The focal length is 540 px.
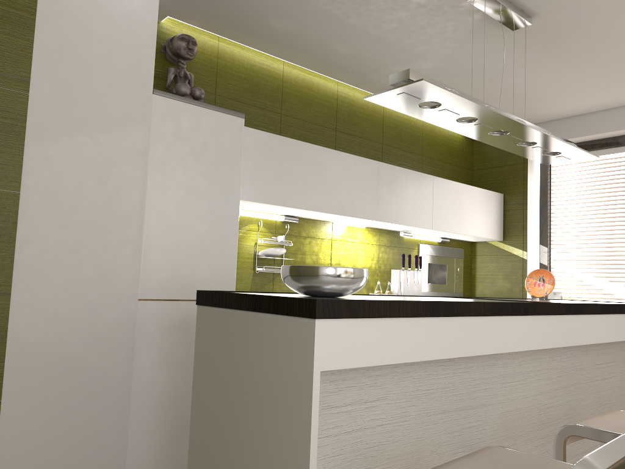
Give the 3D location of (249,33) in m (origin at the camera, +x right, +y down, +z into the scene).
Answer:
(-0.38, -1.22, 3.28)

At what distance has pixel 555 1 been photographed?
2.78 metres

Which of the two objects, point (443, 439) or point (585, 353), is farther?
point (585, 353)

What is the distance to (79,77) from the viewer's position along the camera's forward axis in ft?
7.87

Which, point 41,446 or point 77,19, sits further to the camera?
point 77,19

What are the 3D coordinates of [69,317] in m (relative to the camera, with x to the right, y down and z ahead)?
(-1.05, 0.36, 2.34)

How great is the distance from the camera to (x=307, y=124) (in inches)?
153

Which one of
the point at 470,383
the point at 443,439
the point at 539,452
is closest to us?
the point at 443,439

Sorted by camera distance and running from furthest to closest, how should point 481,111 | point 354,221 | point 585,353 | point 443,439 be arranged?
point 354,221 > point 585,353 > point 481,111 > point 443,439

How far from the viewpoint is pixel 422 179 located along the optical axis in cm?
420

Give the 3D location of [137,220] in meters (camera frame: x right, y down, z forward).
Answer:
(-0.83, -0.06, 2.55)

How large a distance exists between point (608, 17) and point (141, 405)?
3120 millimetres

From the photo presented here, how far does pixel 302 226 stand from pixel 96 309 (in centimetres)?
172

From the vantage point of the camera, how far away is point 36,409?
2233 millimetres

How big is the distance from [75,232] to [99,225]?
111 mm

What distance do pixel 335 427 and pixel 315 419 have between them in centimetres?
36

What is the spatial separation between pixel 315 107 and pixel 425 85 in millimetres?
1851

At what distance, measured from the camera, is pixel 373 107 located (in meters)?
4.36

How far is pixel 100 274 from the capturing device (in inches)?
95.6

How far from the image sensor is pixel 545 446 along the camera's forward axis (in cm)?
270

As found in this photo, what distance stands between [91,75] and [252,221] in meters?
1.41

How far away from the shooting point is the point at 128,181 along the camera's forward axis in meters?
2.53

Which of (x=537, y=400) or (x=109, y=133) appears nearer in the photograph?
(x=109, y=133)
